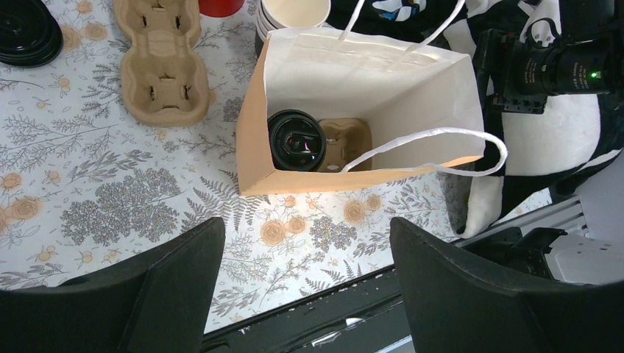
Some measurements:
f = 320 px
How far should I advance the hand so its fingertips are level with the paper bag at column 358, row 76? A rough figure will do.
24 cm
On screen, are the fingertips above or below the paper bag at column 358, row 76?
below
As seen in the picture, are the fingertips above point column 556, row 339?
yes
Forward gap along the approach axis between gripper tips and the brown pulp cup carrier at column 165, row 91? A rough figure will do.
30 cm
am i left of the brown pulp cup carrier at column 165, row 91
no
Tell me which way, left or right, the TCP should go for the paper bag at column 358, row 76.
right
